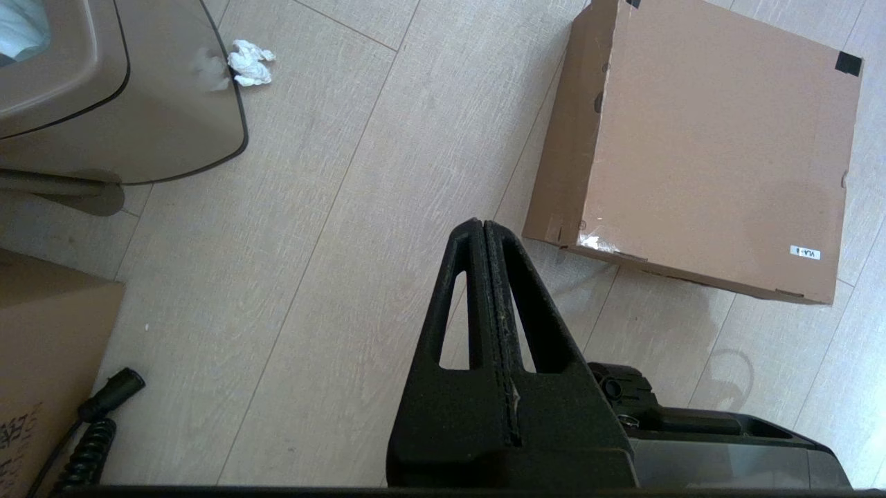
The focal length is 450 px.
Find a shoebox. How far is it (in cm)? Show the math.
Pixel: (705, 146)
Endpoints: (554, 107), (846, 176)
Size in pixels = √((846 - 554)² + (176 - 107)²) = 300 px
True size ≈ 37.6 cm
Depth = focal length × true size / size in pixels = 450 × 37.6 / 300 = 56.4 cm
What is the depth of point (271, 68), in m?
0.578
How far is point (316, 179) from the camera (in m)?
0.604
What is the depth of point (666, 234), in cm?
51.0
